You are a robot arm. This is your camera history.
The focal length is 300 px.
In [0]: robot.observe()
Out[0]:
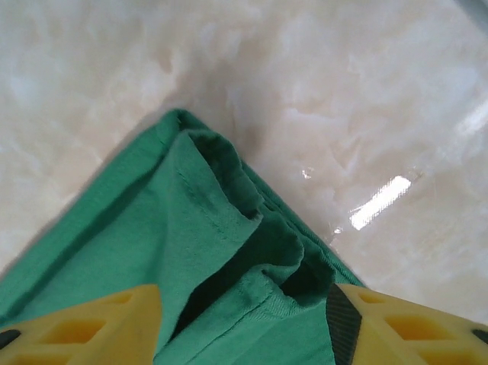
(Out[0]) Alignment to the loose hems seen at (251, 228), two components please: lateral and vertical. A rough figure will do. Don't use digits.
Three millimetres right, one millimetre up
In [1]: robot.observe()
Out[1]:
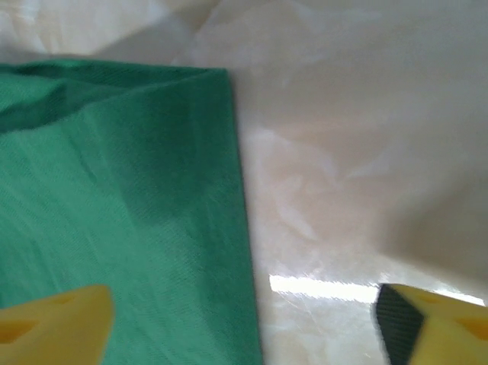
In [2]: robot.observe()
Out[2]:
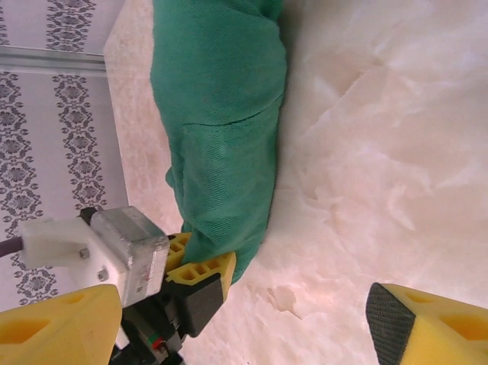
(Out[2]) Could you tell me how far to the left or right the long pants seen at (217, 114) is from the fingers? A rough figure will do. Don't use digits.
Sixteen millimetres left
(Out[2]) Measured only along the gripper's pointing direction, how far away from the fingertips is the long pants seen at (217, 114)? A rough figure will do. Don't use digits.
One hundred ten millimetres
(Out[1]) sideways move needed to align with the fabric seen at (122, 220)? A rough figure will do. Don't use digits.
Fifty-seven millimetres left
